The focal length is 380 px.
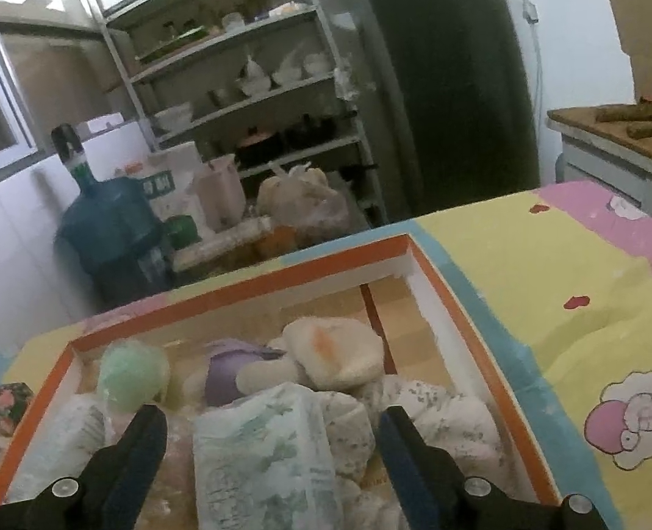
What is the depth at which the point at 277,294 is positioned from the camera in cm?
26.7

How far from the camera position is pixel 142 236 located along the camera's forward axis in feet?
2.96

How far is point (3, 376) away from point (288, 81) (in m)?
1.70

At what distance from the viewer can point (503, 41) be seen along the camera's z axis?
1460 millimetres

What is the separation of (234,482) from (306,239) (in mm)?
884

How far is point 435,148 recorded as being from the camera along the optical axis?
1.68 m

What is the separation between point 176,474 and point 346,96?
69.59 inches

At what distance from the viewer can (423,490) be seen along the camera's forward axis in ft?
0.24

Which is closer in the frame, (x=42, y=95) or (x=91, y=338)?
(x=91, y=338)

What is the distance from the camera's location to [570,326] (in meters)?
0.18

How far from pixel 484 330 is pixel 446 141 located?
5.461ft

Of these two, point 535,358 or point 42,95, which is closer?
point 535,358

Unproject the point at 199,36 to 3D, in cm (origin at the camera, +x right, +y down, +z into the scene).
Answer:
(-55.4, -112.6, 149.8)

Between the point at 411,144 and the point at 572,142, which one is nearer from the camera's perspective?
the point at 572,142

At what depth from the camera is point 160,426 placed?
9.4cm

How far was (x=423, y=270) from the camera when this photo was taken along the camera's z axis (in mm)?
235

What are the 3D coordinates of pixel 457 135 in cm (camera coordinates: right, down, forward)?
(63.6, -62.9, 165.7)
